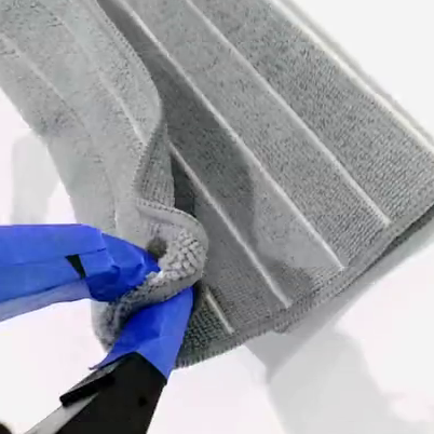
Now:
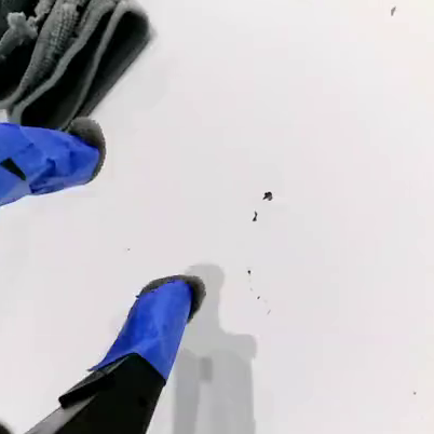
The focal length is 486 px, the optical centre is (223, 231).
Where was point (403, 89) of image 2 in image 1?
out of view
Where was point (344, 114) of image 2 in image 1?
out of view
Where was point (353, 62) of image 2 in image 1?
out of view
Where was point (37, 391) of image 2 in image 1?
out of view
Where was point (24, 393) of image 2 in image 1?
out of view
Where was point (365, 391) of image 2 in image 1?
out of view
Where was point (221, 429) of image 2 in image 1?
out of view
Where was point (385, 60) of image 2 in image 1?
out of view
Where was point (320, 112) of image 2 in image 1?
out of view
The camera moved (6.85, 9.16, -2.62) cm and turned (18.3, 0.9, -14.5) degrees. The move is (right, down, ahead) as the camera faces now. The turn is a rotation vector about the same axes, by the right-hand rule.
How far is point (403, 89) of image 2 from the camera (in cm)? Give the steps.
Match in image 1: out of view, so can't triangulate
Depth by eye ≈ 15.2 cm
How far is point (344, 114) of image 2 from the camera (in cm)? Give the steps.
Match in image 1: out of view, so can't triangulate
Depth by eye ≈ 16.1 cm
